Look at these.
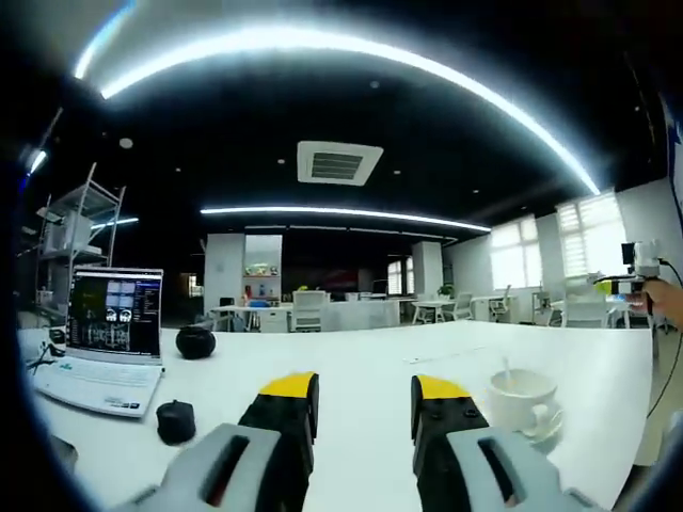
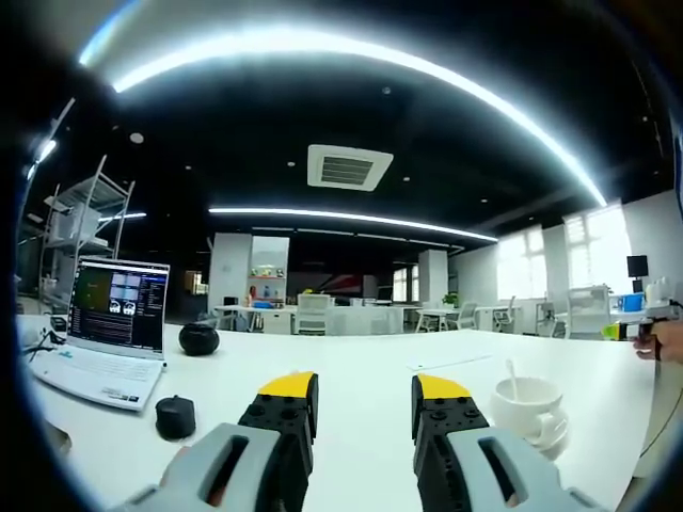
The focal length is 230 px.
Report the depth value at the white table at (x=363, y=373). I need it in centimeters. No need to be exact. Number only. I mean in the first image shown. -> 50
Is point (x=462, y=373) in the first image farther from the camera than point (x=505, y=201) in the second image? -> Nope
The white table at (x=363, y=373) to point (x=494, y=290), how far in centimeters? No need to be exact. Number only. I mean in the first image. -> 531
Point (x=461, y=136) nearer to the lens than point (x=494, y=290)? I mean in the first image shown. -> Yep
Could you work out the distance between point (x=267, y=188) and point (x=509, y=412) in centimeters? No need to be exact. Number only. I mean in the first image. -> 363
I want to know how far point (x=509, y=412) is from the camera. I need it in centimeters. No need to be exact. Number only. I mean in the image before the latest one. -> 17
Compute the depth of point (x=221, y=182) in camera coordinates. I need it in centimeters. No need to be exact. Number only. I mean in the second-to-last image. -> 275
